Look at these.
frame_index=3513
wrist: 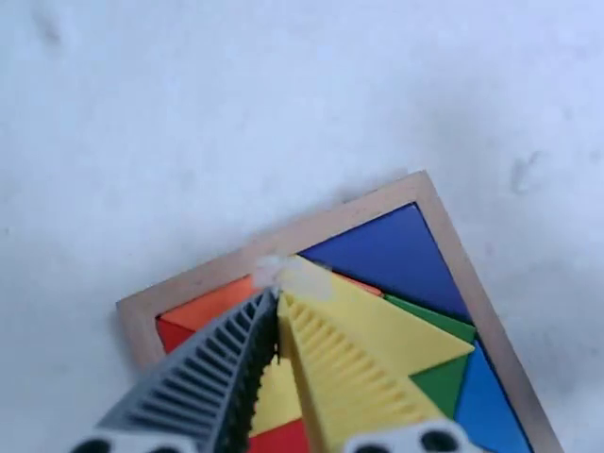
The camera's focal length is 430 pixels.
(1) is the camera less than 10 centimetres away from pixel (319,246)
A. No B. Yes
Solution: A
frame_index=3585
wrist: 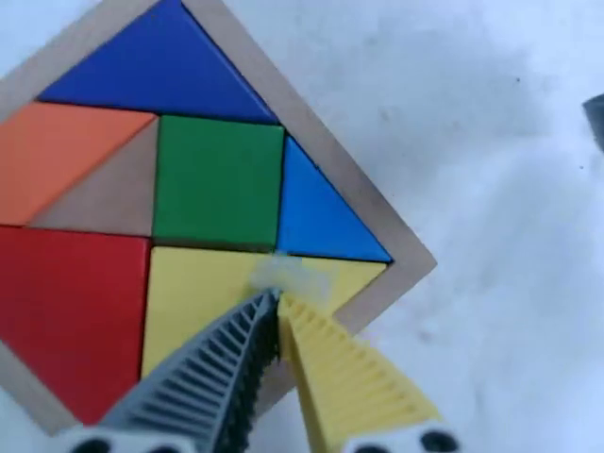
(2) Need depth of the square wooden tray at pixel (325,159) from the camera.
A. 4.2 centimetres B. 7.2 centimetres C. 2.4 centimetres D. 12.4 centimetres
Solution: D
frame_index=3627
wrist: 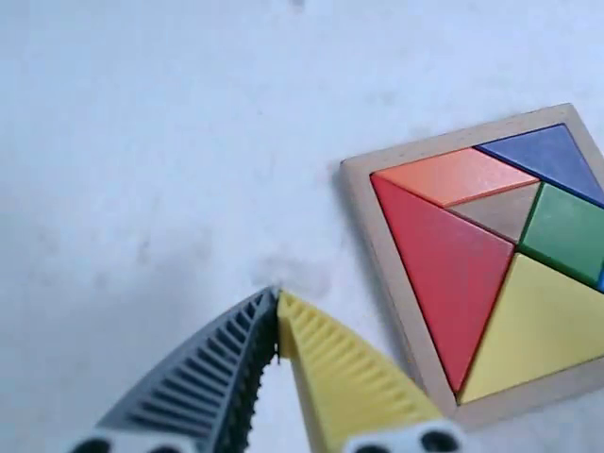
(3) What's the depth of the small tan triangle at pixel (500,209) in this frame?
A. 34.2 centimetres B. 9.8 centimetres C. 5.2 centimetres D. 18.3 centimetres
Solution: D
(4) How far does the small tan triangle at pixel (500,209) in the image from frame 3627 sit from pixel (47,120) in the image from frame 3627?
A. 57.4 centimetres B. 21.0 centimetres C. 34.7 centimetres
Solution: B
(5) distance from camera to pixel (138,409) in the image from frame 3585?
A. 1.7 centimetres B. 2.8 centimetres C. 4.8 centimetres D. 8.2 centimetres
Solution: D
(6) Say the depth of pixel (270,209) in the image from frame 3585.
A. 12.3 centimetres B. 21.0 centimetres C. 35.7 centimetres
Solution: A
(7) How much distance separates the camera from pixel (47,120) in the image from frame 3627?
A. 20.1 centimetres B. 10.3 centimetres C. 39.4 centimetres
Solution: A
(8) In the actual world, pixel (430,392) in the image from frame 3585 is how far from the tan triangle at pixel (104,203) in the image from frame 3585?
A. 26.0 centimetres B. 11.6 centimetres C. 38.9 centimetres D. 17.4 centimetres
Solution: B
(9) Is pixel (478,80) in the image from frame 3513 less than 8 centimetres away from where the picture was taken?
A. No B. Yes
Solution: A
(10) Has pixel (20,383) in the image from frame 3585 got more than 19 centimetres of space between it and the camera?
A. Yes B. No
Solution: B
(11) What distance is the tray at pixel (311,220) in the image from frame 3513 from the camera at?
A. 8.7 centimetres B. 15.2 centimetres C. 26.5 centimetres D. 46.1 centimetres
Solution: B
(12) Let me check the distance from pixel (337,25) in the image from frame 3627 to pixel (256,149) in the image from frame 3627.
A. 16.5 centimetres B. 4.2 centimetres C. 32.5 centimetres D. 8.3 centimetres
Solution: D
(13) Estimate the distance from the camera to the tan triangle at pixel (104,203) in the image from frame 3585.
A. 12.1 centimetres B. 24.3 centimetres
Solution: A
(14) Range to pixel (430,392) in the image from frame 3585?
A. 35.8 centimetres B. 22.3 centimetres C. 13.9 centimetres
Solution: C
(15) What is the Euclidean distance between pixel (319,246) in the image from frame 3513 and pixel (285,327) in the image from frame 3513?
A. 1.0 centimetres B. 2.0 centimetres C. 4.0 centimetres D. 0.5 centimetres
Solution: C
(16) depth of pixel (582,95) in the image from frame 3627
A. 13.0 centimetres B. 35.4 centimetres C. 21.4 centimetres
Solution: C
